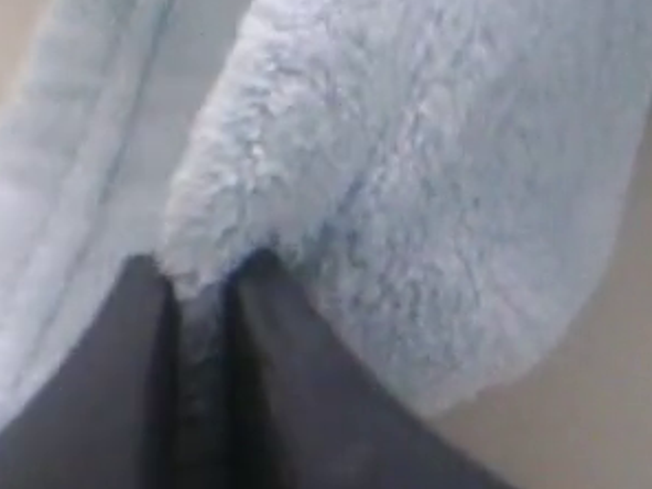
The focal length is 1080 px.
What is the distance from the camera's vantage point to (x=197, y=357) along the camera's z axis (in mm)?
114

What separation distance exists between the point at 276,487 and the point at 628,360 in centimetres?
13.7

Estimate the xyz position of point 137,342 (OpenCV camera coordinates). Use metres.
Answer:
(-0.016, 0.008, 0.093)

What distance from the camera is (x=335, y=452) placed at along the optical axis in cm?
7.9

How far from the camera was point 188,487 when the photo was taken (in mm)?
116

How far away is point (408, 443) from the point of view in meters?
0.081

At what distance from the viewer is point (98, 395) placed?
0.085 meters

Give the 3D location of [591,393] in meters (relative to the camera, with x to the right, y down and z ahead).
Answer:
(0.045, 0.025, 0.198)

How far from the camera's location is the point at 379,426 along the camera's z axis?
3.27 inches

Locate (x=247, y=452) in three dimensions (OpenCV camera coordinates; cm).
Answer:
(-0.7, 1.7, 9.2)

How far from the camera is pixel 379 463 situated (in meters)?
0.078

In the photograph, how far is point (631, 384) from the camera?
0.655ft

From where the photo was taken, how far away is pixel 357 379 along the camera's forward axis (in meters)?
0.091
